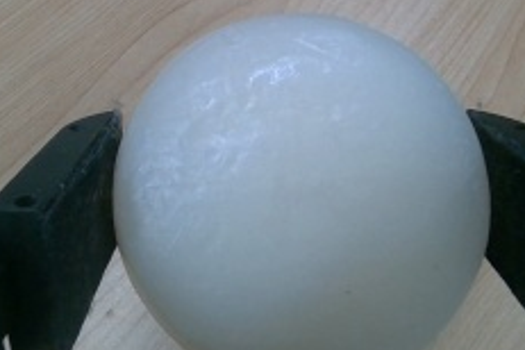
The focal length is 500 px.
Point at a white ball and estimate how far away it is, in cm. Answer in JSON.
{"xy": [303, 194], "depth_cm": 7.0}
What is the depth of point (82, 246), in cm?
7.6
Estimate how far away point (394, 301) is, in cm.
7.1
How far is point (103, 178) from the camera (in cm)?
8.4
